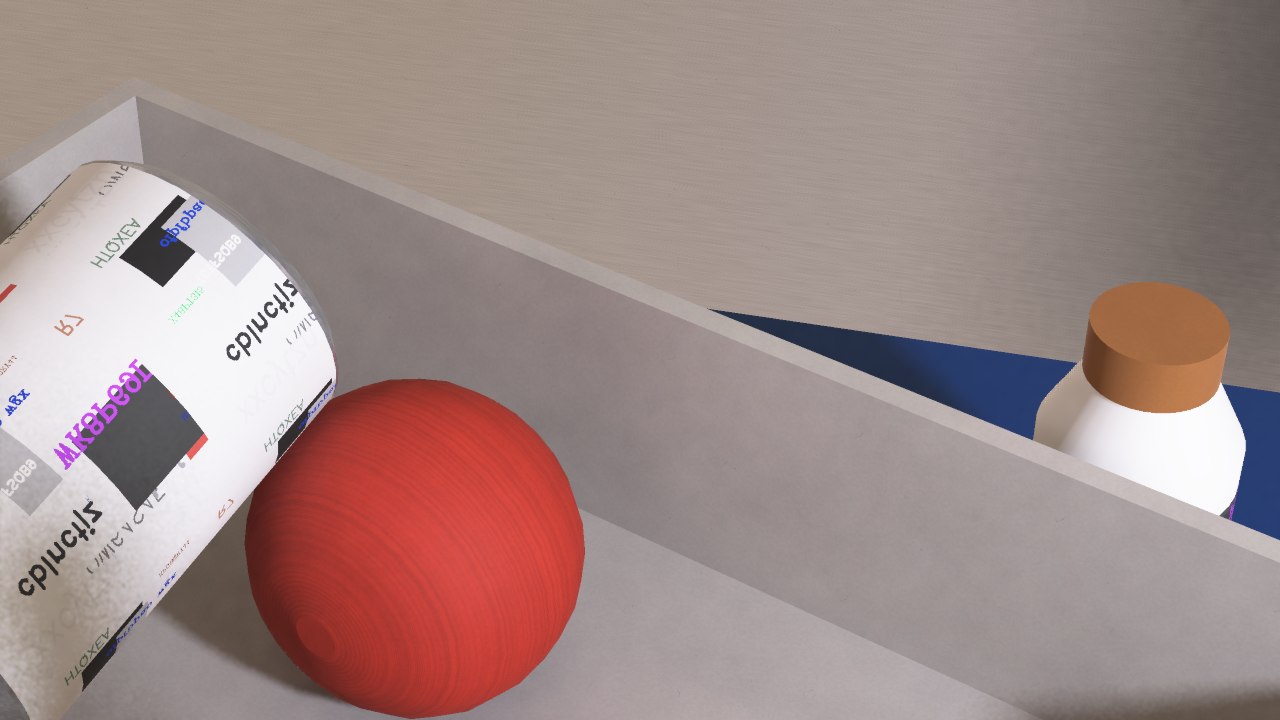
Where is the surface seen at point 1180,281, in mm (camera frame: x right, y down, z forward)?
(388, -56, 1838)

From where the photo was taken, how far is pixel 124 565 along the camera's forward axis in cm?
50.5

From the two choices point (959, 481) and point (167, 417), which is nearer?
point (167, 417)

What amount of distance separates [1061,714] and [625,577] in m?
0.11

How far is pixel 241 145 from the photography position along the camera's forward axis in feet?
2.12

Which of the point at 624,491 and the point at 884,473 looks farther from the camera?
the point at 624,491

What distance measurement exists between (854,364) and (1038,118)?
134.6 centimetres

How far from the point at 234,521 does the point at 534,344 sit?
8.9 cm

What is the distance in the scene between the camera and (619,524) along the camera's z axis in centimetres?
64.0

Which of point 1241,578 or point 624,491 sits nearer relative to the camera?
point 1241,578

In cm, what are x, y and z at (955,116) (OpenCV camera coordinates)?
(24.8, -19.1, 200.8)

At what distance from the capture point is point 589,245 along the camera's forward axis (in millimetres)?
1860

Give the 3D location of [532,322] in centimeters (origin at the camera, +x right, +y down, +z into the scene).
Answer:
(-2.6, -0.9, 61.9)

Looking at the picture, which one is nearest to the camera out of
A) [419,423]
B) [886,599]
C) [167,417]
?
[167,417]

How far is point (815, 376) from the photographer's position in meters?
0.57

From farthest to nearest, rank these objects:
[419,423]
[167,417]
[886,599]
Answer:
[886,599] → [419,423] → [167,417]

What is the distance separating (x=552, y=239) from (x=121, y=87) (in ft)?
3.95

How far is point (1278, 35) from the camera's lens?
211.6 centimetres

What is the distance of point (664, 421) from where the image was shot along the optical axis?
2.004 ft

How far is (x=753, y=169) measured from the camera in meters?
1.94

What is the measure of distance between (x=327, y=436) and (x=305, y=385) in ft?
0.07

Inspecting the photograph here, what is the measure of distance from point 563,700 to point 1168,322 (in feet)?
0.53

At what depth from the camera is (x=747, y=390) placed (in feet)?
1.93
